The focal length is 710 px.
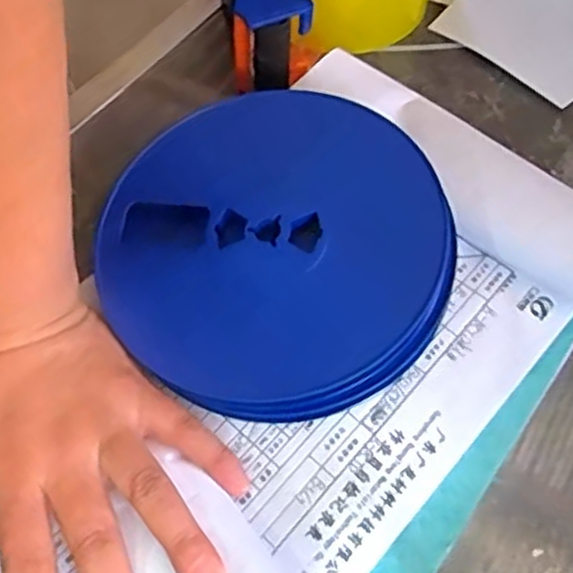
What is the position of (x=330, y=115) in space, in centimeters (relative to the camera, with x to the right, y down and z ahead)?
(2.3, -9.2, 37.8)

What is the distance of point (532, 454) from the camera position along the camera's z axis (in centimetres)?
33.5

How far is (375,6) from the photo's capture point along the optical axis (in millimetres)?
458

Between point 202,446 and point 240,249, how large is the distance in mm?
99

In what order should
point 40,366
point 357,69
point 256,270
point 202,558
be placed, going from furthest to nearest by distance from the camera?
point 357,69 → point 256,270 → point 40,366 → point 202,558

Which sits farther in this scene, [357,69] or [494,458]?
[357,69]

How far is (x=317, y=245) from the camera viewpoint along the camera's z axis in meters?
0.349

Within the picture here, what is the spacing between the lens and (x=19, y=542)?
27.4cm

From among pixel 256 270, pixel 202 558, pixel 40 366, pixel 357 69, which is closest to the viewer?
pixel 202 558

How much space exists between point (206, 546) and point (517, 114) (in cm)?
31.1

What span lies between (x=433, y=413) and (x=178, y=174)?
0.178 metres

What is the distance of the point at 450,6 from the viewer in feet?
1.579

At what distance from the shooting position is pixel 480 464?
32.6 centimetres

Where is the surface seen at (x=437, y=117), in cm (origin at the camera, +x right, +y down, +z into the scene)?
(8.7, -9.8, 40.9)

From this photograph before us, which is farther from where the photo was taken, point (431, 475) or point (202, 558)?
point (431, 475)

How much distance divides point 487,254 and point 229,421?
0.519ft

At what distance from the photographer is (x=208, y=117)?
38.5 centimetres

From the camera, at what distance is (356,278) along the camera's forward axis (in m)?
0.347

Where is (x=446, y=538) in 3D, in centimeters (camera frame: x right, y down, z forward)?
(6.8, 10.8, 31.0)

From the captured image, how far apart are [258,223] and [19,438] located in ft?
0.492

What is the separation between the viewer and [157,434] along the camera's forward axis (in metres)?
0.314

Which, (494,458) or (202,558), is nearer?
(202,558)

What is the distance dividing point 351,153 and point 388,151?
19 millimetres
